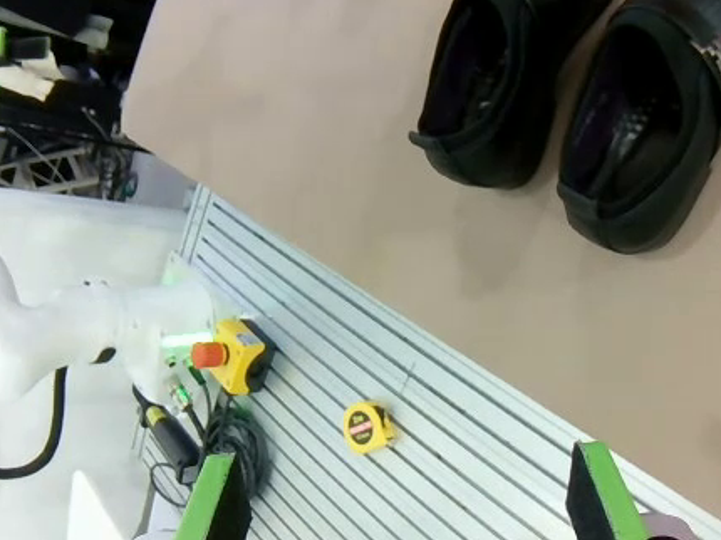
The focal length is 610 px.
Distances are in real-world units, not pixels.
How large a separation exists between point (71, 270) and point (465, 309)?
1753mm

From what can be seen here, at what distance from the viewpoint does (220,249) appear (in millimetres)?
935

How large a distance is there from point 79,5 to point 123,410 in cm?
142.8

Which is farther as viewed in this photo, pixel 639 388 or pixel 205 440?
pixel 205 440

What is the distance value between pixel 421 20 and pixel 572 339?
11.90 inches

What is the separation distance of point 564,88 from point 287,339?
52.2 cm

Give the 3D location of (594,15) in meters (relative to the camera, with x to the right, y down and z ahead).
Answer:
(0.162, -0.180, 0.380)

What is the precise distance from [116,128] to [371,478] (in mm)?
2572

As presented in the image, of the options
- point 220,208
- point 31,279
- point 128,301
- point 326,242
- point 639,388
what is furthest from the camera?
point 31,279

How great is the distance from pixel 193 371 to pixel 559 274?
621mm

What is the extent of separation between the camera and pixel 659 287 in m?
0.358

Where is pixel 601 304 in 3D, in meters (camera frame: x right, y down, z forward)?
(0.161, 0.023, 0.387)

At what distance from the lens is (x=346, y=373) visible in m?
0.735

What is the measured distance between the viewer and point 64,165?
3.214 metres

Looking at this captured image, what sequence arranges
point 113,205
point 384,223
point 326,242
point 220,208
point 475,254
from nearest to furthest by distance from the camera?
point 475,254
point 384,223
point 326,242
point 220,208
point 113,205

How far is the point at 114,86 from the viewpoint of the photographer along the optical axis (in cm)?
270.4

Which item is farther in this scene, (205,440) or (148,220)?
(148,220)

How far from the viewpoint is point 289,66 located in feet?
2.050

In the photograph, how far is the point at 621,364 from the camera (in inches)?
14.71

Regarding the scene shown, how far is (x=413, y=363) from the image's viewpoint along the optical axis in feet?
2.184

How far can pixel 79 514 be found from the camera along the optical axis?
3.602 ft

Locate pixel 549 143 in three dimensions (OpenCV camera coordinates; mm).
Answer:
(135, -92, 417)
